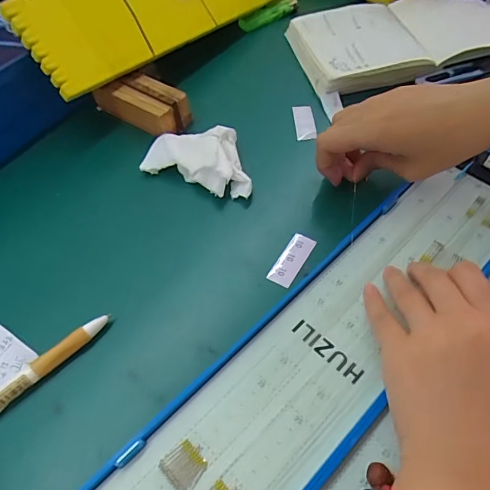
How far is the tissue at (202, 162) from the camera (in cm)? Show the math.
Opposite edges: (145, 155), (252, 191)
Real size ≈ 9.8 cm
Apparent size = √((252 − 145)² + (191 − 155)²) = 113 px
Focal length ≈ 410 px
Distance = focal length × real size / apparent size = 410 × 9.8 / 113 = 35.6 cm
